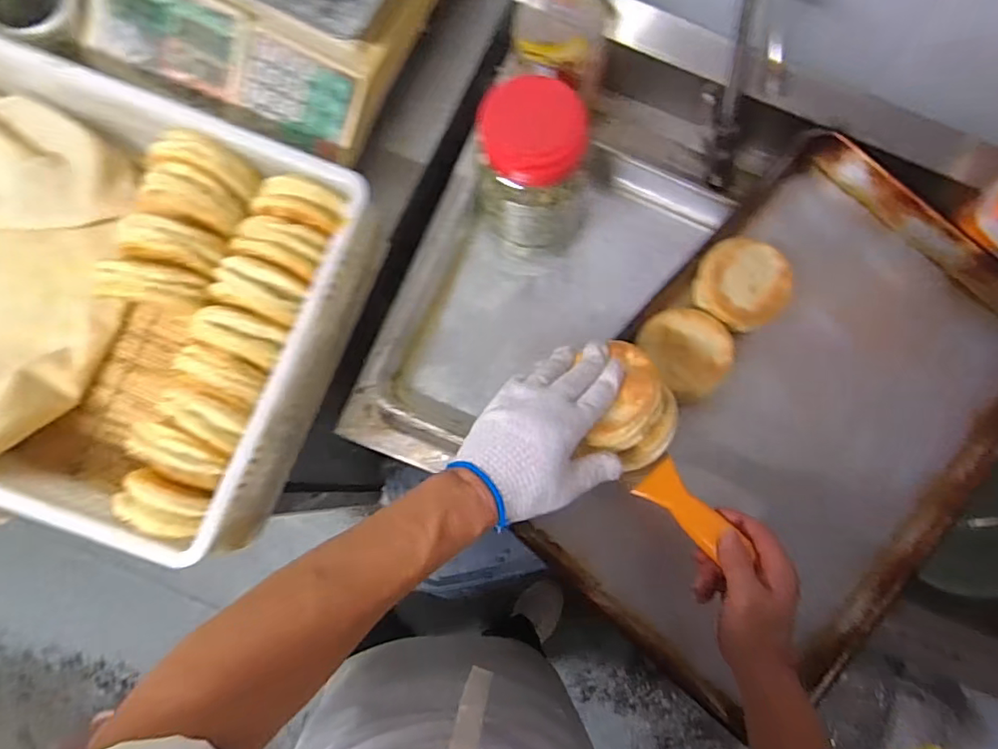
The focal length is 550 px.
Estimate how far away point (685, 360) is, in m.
0.601
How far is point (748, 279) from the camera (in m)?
0.609
